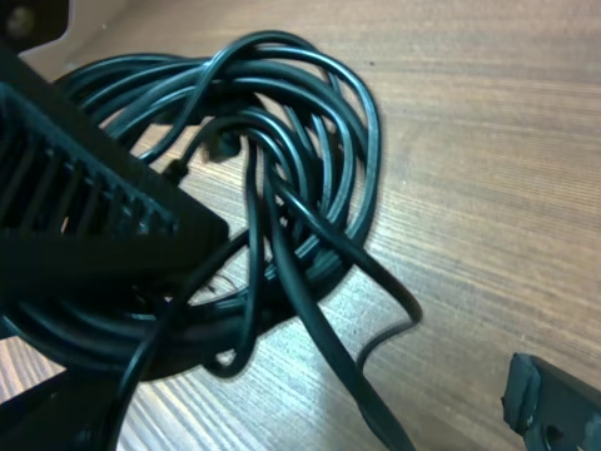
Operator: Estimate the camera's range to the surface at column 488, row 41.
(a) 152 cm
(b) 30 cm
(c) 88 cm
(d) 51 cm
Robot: (b) 30 cm
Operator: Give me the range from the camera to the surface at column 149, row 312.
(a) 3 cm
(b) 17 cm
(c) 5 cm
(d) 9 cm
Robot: (d) 9 cm
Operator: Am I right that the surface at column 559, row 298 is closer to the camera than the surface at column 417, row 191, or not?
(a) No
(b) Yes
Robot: (b) Yes
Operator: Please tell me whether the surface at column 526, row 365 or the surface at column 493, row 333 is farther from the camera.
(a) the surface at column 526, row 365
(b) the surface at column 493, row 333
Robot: (b) the surface at column 493, row 333
